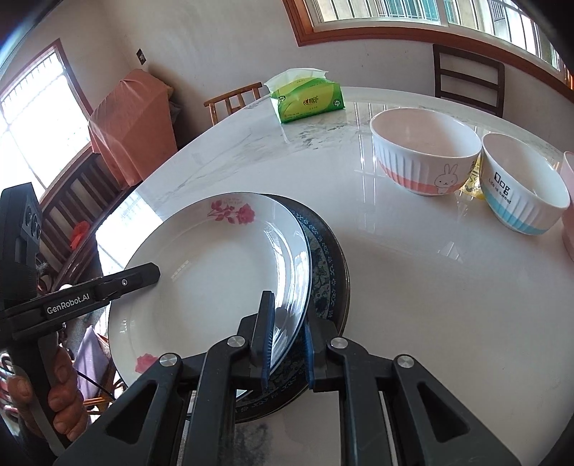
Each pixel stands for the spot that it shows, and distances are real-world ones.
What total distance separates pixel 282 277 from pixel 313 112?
1.190ft

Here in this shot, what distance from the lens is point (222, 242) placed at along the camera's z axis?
18.8 cm

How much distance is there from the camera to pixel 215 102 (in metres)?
1.21

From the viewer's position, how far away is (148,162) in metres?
1.70

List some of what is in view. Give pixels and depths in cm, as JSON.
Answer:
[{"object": "rose plate", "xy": [215, 272], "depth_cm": 17.7}]

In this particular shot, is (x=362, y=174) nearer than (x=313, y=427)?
No

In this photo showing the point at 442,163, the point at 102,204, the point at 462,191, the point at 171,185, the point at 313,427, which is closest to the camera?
the point at 313,427

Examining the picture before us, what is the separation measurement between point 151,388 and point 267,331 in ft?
0.17

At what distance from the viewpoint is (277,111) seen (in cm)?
37.1

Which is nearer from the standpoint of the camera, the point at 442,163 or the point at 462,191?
the point at 442,163

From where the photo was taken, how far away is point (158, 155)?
1743 millimetres

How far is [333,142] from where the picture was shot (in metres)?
0.29

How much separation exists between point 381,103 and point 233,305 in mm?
464

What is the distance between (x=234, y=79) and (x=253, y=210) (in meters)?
1.62

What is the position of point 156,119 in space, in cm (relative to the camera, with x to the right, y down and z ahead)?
(-120.1, -115.7, 155.4)

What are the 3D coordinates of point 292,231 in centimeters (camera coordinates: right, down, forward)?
(0.4, -0.8, 14.2)

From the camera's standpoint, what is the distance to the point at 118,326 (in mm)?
139

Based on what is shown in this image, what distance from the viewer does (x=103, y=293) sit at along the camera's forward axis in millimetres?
120
